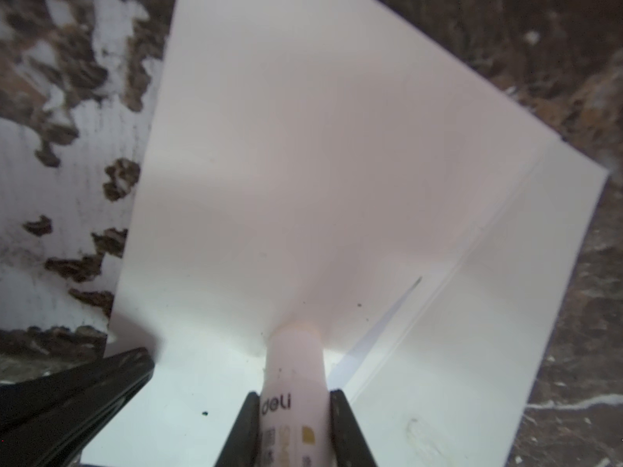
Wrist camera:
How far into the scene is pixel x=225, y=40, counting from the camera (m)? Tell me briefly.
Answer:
From the lens, pixel x=225, y=40 is about 0.063 meters away.
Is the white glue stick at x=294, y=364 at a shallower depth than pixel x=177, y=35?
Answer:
no
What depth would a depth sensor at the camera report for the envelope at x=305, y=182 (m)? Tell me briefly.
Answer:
From the lens, the envelope at x=305, y=182 is about 0.081 meters away.
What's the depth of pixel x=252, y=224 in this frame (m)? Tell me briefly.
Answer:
In camera coordinates, pixel x=252, y=224 has a depth of 0.084 meters.
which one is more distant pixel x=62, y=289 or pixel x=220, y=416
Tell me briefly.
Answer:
Looking at pixel x=62, y=289 and pixel x=220, y=416, the one further back is pixel x=220, y=416.
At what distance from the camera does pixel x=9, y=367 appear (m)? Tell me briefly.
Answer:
Pixel x=9, y=367 lies at roughly 0.100 meters from the camera.
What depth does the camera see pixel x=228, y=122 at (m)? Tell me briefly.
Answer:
The estimated depth of pixel x=228, y=122 from the camera is 0.071 meters.
